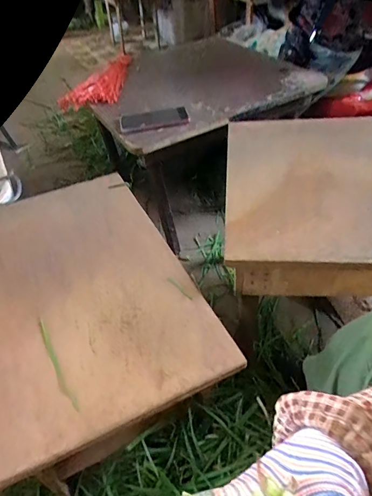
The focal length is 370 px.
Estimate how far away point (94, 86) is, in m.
1.064
